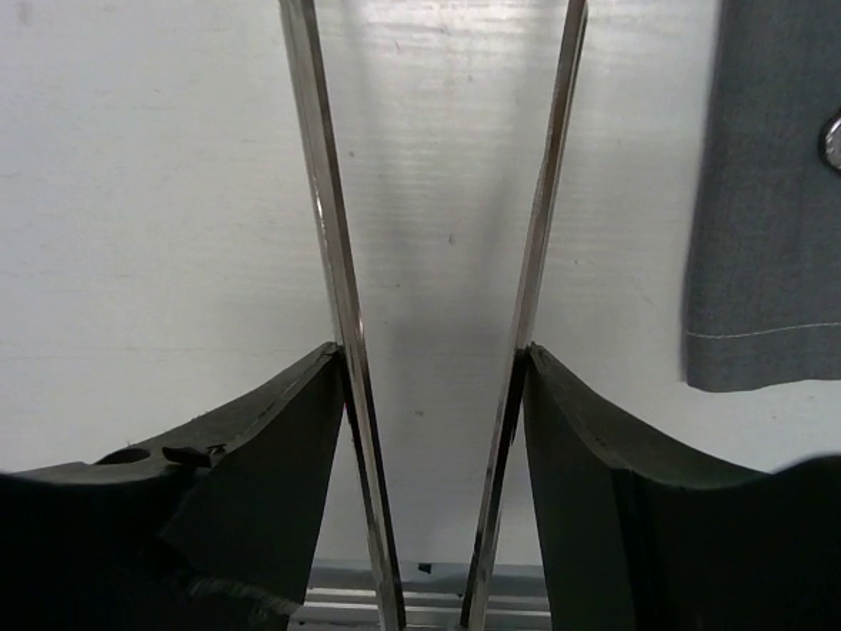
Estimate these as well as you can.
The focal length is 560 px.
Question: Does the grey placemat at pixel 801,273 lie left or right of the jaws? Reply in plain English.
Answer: Relative to the end effector, the grey placemat at pixel 801,273 falls on the right.

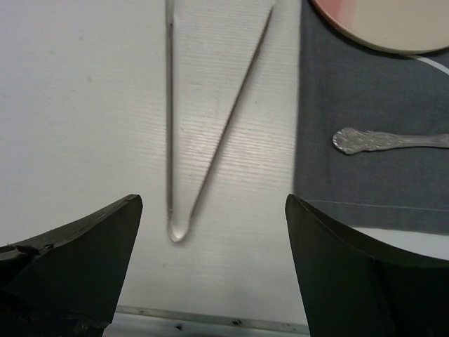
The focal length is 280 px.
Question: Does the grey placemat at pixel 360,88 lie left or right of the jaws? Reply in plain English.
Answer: Relative to the end effector, the grey placemat at pixel 360,88 falls on the right.

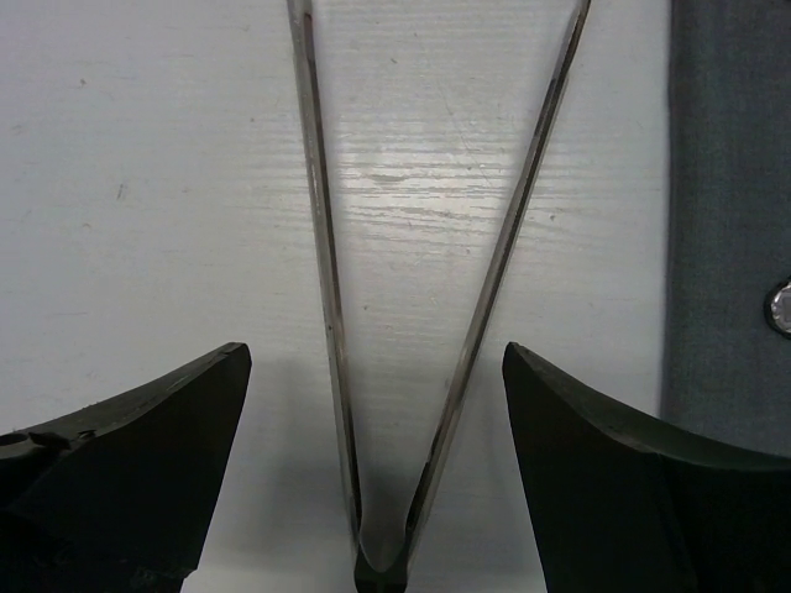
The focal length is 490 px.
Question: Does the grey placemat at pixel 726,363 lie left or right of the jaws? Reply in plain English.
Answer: Relative to the end effector, the grey placemat at pixel 726,363 falls on the right.

